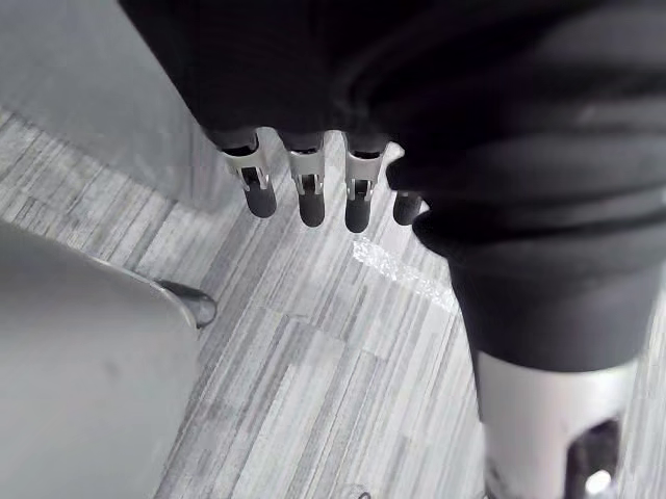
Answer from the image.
<question>Of point (251, 69) and point (305, 438), is the latter farther from the camera? Answer yes or no.</question>
<answer>yes</answer>
<question>Please give distance of point (305, 438) from point (251, 69). Give it in mm.</question>
<answer>They're about 687 millimetres apart.</answer>
<question>Give me the range from the camera to point (357, 179). Give it in mm.</question>
<answer>It's about 147 millimetres away.</answer>
<question>Need to know if point (199, 49) is further from the camera than point (60, 312). Answer yes or no.</question>
<answer>no</answer>
<question>What's the distance from my viewpoint to point (26, 133) in mm?</question>
<answer>466 millimetres from the camera.</answer>
